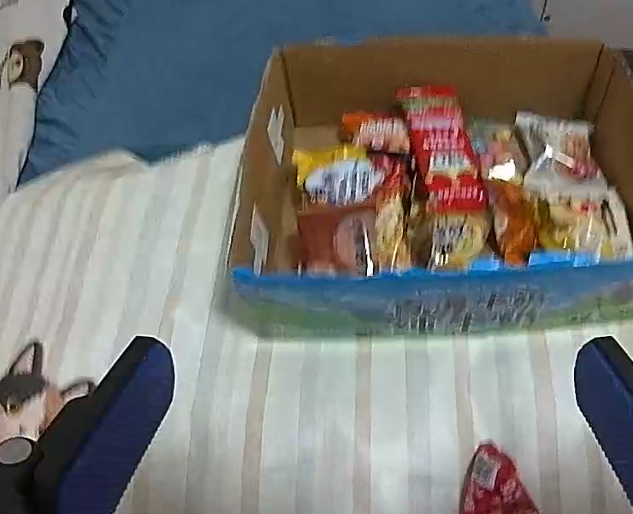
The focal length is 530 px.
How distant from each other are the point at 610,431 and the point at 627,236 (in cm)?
33.6

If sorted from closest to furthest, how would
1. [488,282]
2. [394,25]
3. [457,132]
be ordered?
[488,282], [457,132], [394,25]

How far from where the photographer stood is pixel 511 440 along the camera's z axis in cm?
33.8

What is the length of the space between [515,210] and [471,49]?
0.515 feet

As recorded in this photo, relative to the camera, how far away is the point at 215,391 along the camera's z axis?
37.9 centimetres

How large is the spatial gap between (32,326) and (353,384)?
0.27m

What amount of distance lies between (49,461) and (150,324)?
1.117 feet

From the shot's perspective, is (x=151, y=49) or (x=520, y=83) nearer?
(x=520, y=83)

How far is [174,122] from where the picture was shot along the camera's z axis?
102.2 centimetres

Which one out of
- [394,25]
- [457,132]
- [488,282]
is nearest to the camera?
[488,282]

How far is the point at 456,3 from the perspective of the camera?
3.797ft

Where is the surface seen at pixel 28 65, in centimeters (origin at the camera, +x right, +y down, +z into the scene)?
(-67.4, -41.2, 102.0)

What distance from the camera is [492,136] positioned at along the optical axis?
45.5cm

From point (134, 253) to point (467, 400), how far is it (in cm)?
29.2

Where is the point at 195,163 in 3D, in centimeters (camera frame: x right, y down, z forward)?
(-11.5, -8.5, 48.1)

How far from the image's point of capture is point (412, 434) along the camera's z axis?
35.2cm

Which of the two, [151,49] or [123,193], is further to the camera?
[151,49]

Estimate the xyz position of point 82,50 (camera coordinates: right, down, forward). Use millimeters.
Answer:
(-602, -496, 1156)

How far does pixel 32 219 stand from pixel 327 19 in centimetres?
93.7

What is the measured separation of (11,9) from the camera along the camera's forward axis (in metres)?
1.04

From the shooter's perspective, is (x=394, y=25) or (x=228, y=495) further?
(x=394, y=25)

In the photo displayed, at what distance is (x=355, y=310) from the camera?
35.2 centimetres

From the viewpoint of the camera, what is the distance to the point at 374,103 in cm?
48.6
